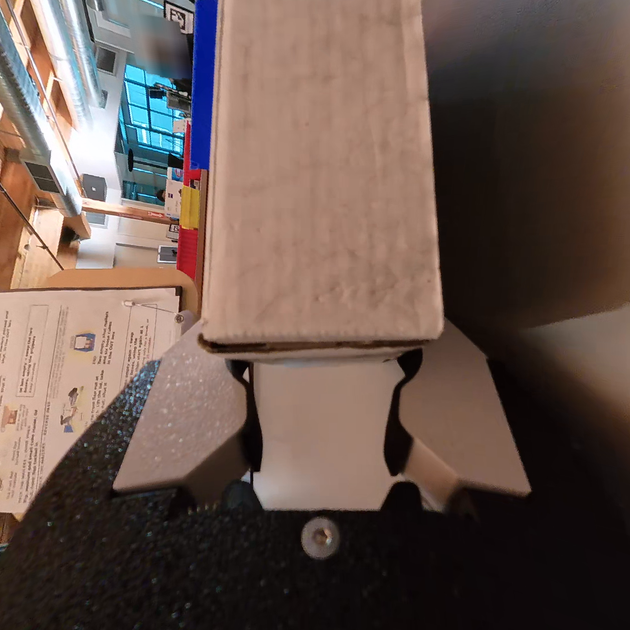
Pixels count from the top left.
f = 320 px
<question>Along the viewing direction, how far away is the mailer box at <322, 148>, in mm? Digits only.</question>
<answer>72</answer>
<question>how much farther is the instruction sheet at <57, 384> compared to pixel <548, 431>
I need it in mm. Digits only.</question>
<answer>365</answer>
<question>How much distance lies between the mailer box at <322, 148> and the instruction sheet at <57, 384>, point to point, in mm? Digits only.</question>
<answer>520</answer>
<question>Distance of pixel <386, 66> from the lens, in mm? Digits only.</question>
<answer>74</answer>
